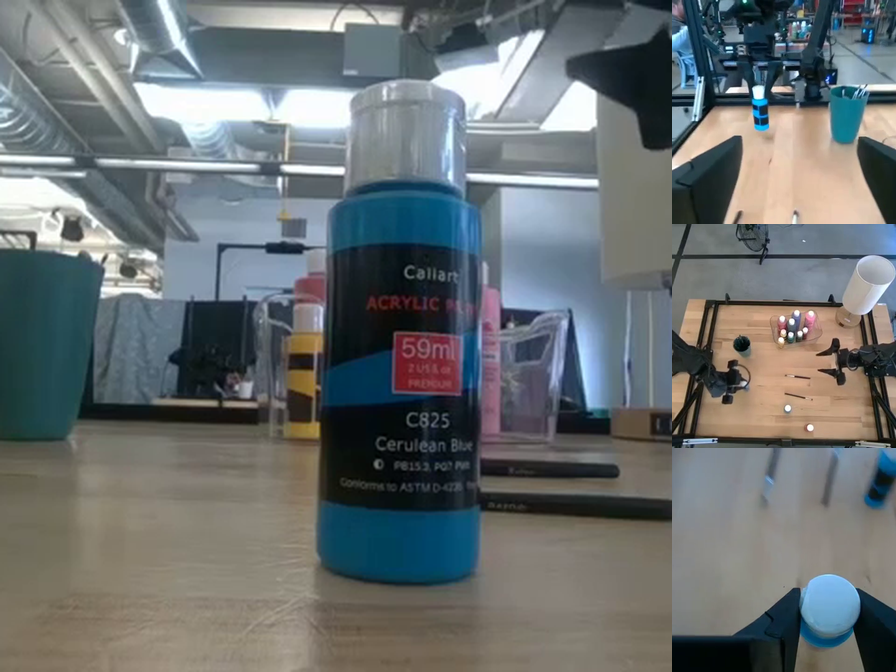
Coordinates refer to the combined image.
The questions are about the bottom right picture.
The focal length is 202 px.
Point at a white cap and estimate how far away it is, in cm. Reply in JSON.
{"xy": [829, 604], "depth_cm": 8.7}
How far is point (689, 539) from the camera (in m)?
0.272
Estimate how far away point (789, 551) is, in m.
0.267
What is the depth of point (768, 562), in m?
0.260
